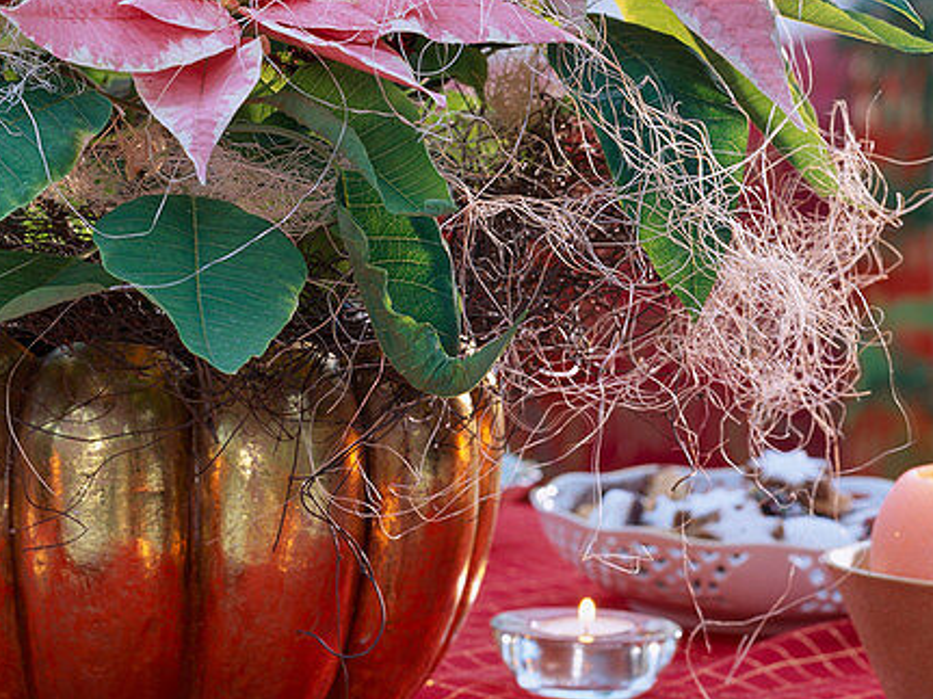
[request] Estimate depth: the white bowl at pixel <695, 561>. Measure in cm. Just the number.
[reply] 171.9
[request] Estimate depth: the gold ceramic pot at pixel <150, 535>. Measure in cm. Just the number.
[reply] 141.1
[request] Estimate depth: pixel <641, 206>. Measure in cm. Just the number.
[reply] 141.7
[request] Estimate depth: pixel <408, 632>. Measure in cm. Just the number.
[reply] 146.8
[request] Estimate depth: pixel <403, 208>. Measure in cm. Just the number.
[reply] 131.3
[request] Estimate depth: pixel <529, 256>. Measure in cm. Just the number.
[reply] 145.4
